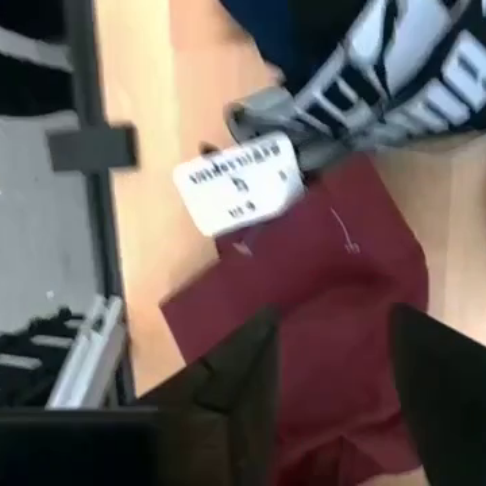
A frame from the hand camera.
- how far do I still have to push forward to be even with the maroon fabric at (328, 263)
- about 0.086 metres
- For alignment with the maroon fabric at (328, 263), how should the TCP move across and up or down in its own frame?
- 0.007 metres right, 0.021 metres down
